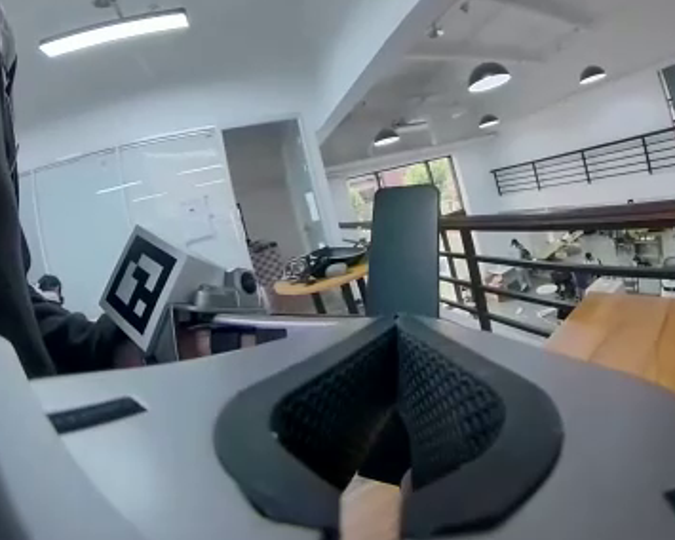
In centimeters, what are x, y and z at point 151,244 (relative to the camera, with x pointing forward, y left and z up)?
(18.2, 12.2, 1.1)

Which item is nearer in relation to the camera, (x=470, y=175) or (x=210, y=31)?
(x=210, y=31)

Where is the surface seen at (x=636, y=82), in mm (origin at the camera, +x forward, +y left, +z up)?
(2724, -5434, 3075)

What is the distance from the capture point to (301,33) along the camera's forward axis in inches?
103.09

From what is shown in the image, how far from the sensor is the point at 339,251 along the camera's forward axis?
228.8 cm

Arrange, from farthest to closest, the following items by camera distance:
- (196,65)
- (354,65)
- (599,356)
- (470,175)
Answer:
(470,175), (196,65), (354,65), (599,356)

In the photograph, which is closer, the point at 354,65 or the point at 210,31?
the point at 354,65

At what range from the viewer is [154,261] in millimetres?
178

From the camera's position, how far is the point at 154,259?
0.586 ft

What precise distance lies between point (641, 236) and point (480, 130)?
5002 mm

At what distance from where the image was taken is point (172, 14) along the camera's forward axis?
144.8 centimetres

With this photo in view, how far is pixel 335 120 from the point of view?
108.92 inches

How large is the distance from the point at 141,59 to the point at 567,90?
7310 millimetres

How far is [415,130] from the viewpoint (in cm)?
538.2

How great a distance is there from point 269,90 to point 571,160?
243.03 inches

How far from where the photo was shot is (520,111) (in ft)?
17.003

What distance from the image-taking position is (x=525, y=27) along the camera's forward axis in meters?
3.040

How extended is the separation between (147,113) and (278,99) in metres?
1.436

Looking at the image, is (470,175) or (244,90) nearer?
(244,90)

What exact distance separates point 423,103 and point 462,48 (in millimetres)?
1655

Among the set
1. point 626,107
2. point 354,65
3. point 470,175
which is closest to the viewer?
point 354,65

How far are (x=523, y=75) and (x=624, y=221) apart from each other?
6.539 m

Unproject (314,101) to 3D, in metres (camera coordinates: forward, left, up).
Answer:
(2.927, 0.328, 1.869)
